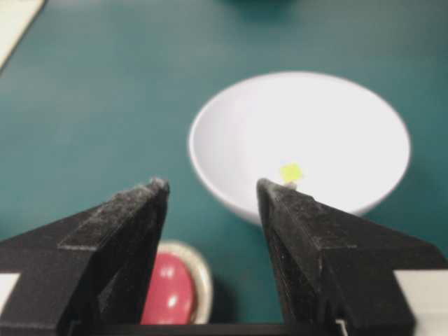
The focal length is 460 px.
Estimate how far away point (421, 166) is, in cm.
38.8
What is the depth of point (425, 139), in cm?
41.1
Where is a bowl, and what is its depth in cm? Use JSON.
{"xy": [319, 124], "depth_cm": 38.4}
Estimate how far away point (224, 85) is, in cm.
48.6
